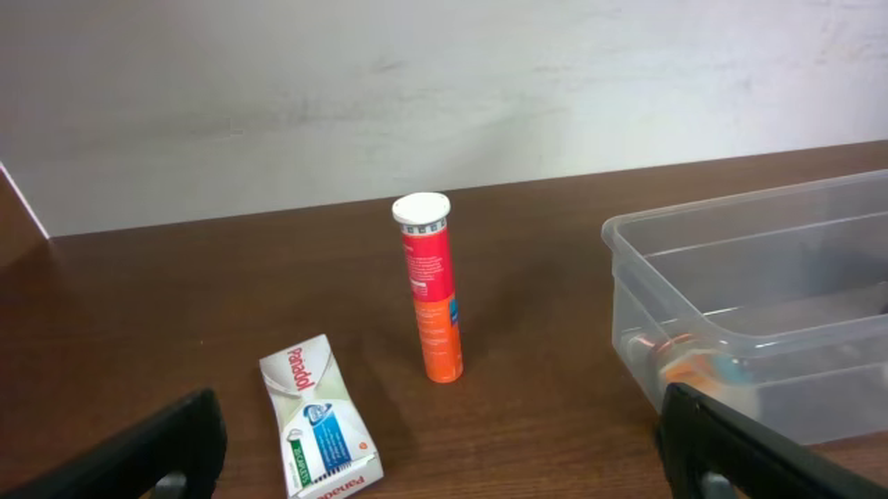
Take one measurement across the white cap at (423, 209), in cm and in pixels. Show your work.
True span ~ 3.3 cm
Opposite edges: (393, 209), (448, 209)
Span in the image = 448 - 393 = 55 px
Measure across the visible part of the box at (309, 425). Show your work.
True span ~ 4.5 cm
Opposite edges: (280, 437), (354, 407)
Span in the image = sqrt((354 - 280)**2 + (437 - 407)**2) = 80 px
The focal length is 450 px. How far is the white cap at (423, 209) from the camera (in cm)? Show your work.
Distance = focal length * true span / span in the image = 450 * 3.3 / 55 = 27.0 cm
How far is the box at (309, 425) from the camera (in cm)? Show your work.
Distance = focal length * true span / span in the image = 450 * 4.5 / 80 = 25.3 cm
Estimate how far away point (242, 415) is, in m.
0.32
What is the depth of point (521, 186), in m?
0.62
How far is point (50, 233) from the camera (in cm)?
65.3
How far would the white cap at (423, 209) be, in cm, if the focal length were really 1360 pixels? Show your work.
Distance = focal length * true span / span in the image = 1360 * 3.3 / 55 = 81.6 cm
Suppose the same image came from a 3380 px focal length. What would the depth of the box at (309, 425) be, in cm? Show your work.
Distance = focal length * true span / span in the image = 3380 * 4.5 / 80 = 190.1 cm
